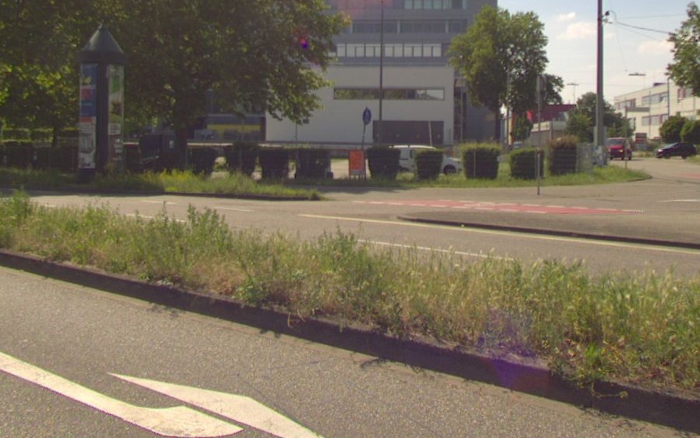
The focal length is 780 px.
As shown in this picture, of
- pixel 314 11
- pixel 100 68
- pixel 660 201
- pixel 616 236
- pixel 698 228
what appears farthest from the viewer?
pixel 314 11

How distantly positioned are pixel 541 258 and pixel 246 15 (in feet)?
86.2

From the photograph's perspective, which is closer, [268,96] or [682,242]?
[682,242]

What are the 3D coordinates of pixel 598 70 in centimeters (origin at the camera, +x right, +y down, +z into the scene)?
(1165, -676, 3604)

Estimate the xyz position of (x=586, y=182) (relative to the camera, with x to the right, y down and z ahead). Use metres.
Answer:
(9.30, -1.46, 30.87)

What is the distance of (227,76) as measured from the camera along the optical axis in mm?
33656

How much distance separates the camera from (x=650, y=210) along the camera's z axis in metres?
19.4

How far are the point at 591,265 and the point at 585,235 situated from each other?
135 inches

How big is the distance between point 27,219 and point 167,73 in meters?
21.7

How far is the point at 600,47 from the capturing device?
118 feet

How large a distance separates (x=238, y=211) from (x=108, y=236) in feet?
29.0

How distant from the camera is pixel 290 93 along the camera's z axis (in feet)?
119

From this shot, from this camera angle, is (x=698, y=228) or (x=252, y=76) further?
(x=252, y=76)

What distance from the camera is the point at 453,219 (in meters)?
16.0

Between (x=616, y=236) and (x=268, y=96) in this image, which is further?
(x=268, y=96)

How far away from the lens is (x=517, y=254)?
423 inches

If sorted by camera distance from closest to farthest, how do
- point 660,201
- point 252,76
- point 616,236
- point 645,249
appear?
point 645,249
point 616,236
point 660,201
point 252,76

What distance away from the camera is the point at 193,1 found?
32.1 m

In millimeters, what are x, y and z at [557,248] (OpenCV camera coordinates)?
(3048, 402, 11615)

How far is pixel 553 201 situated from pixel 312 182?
38.9 feet

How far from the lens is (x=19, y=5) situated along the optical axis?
95.5ft

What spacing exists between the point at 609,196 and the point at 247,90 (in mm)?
16622

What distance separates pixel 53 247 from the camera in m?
8.35
